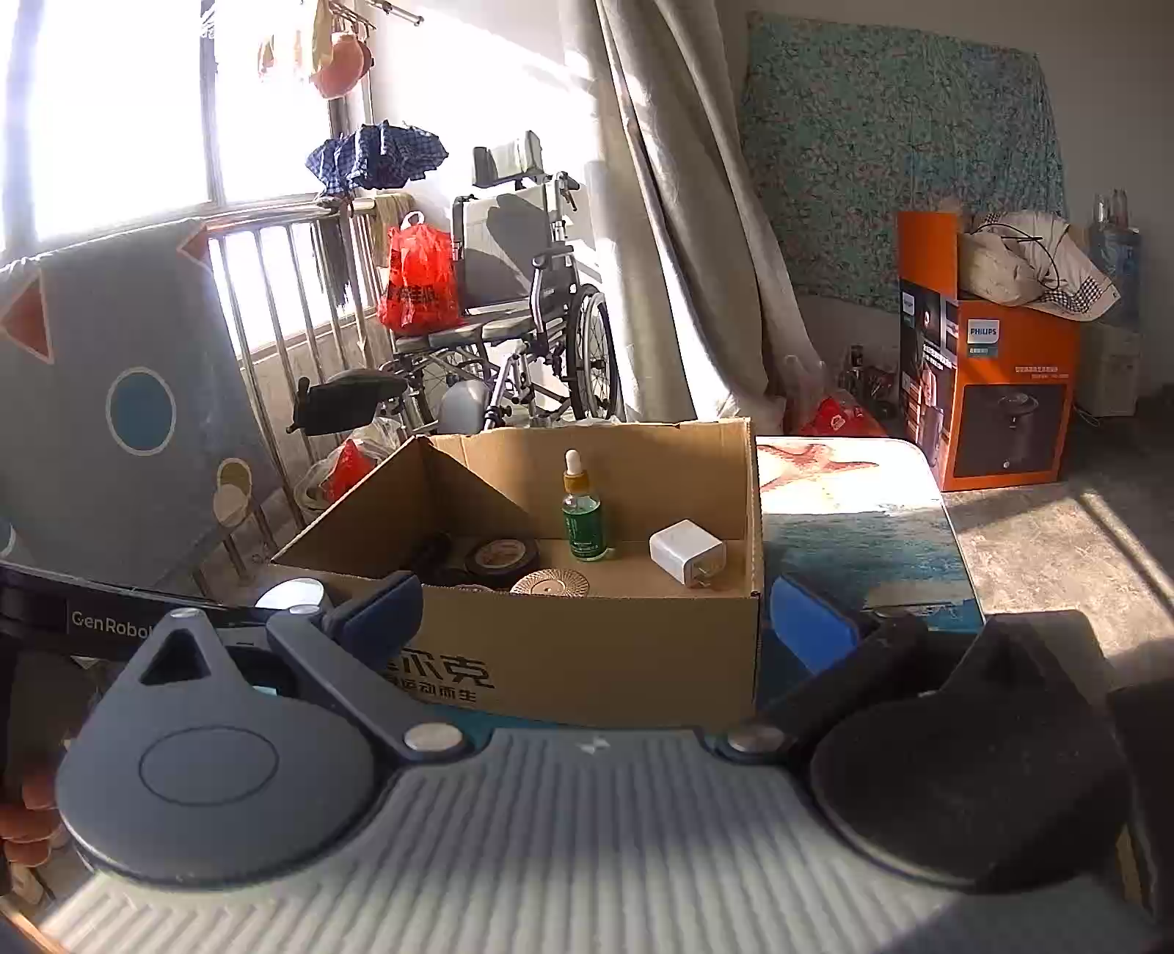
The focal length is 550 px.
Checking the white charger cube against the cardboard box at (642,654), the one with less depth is the cardboard box.
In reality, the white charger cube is 6 centimetres wide.
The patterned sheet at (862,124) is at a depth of 157 centimetres.
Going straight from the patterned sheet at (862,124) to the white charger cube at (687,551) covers 193 centimetres.
